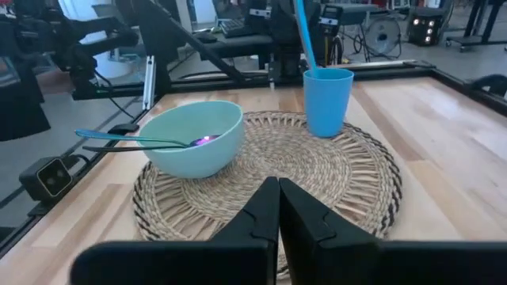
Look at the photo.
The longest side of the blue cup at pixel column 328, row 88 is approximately 12.0 cm.
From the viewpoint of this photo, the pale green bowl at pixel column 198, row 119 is 43.0 cm away.
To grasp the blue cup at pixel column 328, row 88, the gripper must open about 6.7 cm.
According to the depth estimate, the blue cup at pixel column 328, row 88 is 39.2 cm from the camera.
